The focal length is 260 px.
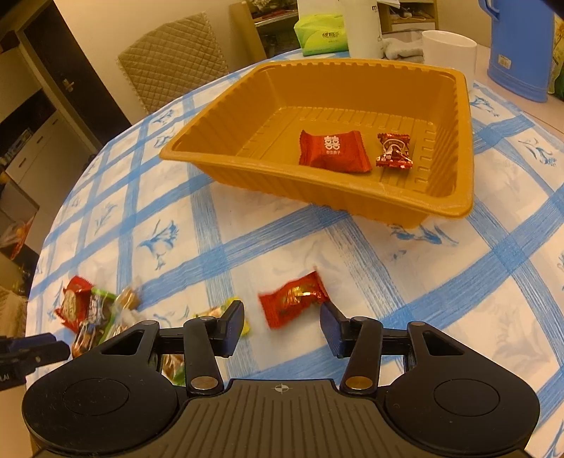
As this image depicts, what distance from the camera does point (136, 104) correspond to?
3.630 ft

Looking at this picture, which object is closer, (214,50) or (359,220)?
(359,220)

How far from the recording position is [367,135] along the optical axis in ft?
0.867

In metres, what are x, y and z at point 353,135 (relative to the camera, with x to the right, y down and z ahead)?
(0.070, -0.106, 0.237)

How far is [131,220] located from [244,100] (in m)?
0.213

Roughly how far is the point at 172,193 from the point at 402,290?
27.7cm

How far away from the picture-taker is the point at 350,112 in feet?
0.965

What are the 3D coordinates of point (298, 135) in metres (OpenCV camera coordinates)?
(0.020, -0.129, 0.295)

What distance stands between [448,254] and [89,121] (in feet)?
11.432

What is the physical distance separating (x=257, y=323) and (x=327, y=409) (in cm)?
14.4

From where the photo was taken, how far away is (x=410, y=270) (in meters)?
0.175

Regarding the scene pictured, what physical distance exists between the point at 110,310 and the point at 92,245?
14.6cm

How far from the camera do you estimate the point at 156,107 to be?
0.984 metres

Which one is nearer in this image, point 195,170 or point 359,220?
point 359,220

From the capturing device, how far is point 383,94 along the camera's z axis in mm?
258

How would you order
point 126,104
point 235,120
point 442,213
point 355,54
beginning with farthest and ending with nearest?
point 126,104, point 355,54, point 235,120, point 442,213

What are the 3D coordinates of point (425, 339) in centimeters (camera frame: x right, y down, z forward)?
(4.9, 3.2, 7.6)

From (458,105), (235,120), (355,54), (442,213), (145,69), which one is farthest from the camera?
(145,69)

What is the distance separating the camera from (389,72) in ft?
0.769

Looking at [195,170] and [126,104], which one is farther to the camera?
[126,104]

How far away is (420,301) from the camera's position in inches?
6.35

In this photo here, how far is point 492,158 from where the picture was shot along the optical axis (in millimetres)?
202

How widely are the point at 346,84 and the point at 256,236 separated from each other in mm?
219
